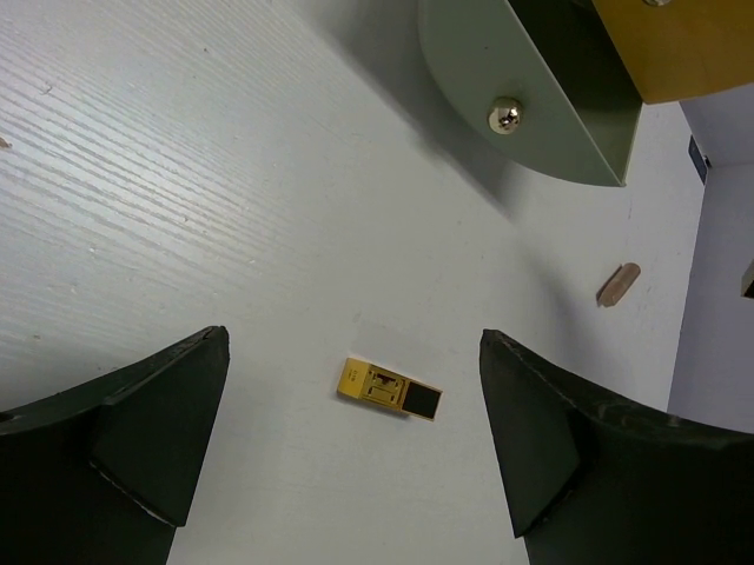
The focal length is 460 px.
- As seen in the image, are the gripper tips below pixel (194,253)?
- Yes.
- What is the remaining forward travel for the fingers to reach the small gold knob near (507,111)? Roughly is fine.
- 0.19 meters in the pointing direction.
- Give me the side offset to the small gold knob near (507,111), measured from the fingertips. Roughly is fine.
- For the small gold knob near (507,111): 0.09 meters right.
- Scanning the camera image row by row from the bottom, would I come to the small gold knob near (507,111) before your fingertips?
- No.
